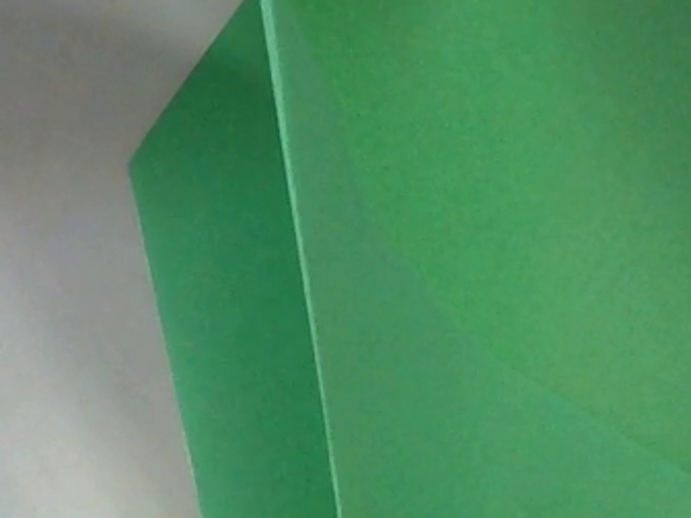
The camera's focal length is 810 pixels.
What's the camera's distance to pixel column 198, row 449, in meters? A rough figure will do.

0.12

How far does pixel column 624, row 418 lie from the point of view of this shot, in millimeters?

113

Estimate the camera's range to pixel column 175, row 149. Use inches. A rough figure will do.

5

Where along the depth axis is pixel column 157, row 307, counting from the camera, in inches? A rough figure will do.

5

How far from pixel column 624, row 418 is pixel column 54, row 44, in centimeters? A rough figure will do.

11

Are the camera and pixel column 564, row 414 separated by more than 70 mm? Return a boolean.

True

